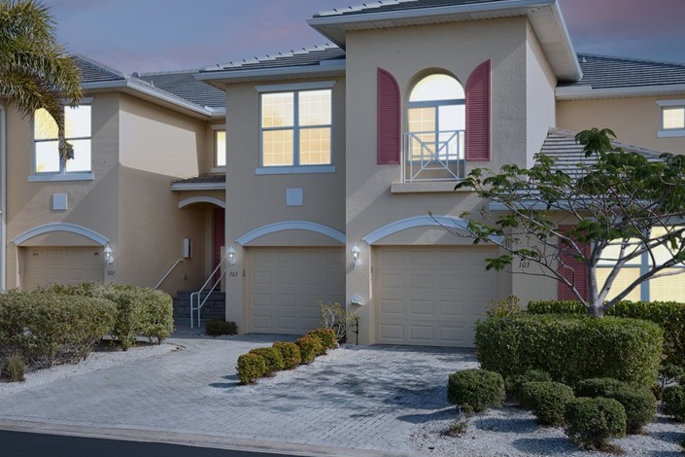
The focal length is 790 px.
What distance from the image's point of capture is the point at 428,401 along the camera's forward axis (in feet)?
36.8

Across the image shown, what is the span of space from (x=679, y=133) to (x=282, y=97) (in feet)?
32.9

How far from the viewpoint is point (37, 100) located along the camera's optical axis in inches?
585

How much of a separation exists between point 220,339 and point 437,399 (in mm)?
7837

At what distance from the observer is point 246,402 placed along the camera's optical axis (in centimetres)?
1133

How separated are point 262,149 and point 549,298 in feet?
24.9

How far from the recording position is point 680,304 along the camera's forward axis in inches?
524

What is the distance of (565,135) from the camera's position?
18670 millimetres

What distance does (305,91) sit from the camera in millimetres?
18805

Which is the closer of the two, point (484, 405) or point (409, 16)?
point (484, 405)

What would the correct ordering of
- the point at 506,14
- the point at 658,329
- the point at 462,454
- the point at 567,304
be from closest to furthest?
the point at 462,454
the point at 658,329
the point at 567,304
the point at 506,14

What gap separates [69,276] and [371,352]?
9404mm

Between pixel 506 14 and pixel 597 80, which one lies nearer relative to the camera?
pixel 506 14

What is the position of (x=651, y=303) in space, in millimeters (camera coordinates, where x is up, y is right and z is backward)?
(-1274, 5204, -13503)

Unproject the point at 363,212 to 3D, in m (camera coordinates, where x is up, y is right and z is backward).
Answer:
(0.34, 0.45, -16.84)

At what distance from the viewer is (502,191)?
1347cm

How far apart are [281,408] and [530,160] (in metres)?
8.20

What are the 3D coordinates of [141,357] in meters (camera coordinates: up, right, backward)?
(-2.53, -3.96, -15.42)

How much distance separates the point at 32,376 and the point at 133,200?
8.07 m

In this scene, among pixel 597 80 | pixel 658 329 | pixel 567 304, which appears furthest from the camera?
pixel 597 80

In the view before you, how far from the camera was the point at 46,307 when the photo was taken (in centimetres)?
1379

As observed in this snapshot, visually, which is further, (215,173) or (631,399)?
(215,173)

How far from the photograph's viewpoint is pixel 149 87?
20.7 meters
